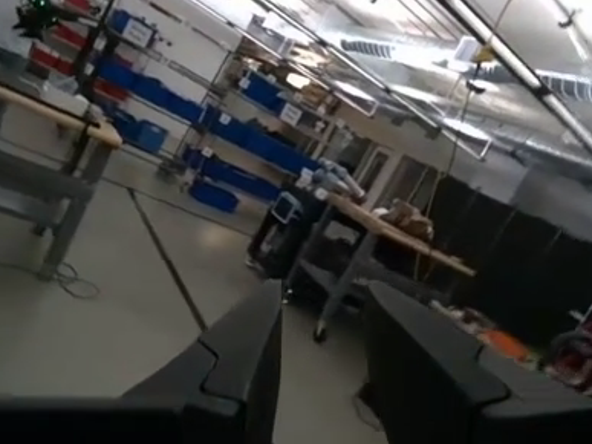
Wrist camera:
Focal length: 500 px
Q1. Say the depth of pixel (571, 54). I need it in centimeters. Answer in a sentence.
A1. From where the picture was taken, pixel (571, 54) is about 416.6 cm away.

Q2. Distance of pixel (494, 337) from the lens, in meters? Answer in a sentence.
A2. Pixel (494, 337) sits 3.021 m from the camera.

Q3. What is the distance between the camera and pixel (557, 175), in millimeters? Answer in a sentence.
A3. The distance from the camera to pixel (557, 175) is 4999 mm.

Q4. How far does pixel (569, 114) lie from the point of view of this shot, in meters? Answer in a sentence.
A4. From where the picture was taken, pixel (569, 114) is about 4.362 m away.

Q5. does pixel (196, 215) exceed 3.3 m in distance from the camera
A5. Yes.

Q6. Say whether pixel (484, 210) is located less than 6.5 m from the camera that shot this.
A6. Yes.

